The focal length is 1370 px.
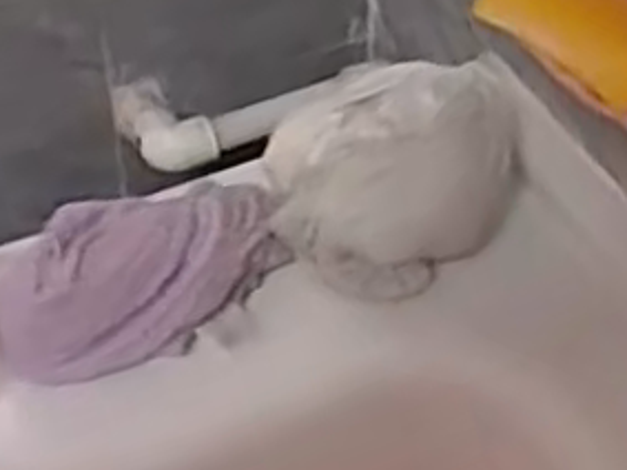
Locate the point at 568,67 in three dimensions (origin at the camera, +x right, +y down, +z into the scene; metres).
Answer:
(0.132, -0.086, 0.709)

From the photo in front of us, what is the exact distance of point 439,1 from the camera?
1096 millimetres

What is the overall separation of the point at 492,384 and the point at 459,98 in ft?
0.570

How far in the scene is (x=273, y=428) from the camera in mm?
762

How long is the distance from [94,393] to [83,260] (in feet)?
0.253

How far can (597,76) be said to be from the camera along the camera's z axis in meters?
0.713

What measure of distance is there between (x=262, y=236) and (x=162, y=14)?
29.6cm

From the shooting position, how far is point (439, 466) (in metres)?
0.807

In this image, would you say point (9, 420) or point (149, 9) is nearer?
point (9, 420)

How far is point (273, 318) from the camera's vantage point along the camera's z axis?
2.627ft

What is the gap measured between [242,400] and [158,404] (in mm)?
47

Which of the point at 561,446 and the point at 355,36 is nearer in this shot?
the point at 561,446

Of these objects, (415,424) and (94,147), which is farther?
(94,147)

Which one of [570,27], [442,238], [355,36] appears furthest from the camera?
[355,36]

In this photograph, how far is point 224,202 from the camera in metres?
0.795

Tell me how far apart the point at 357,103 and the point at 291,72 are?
0.294m

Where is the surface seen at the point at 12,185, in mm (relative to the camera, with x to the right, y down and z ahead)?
(-226, -37, 1040)

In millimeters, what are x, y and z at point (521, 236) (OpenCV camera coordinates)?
(127, 1, 836)

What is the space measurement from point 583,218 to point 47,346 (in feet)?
1.087

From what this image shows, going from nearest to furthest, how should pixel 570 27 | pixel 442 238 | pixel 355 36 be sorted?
1. pixel 570 27
2. pixel 442 238
3. pixel 355 36

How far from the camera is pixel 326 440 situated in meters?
0.776

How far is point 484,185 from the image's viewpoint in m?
0.831

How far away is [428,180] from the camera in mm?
793
